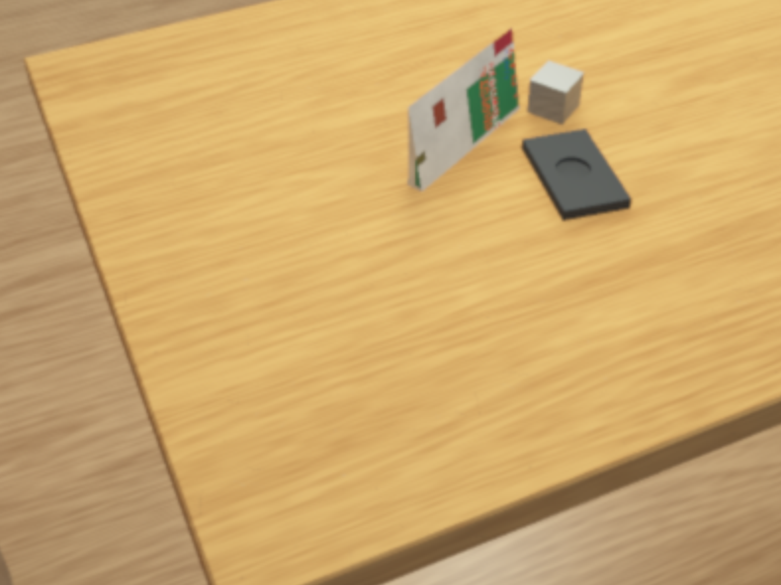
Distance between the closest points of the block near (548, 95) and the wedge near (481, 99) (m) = 0.007
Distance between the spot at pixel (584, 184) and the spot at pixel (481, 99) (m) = 0.102
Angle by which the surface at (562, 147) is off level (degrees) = 1
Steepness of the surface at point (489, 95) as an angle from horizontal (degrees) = 80
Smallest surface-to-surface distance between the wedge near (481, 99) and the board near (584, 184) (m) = 0.029
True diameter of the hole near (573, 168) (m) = 0.025
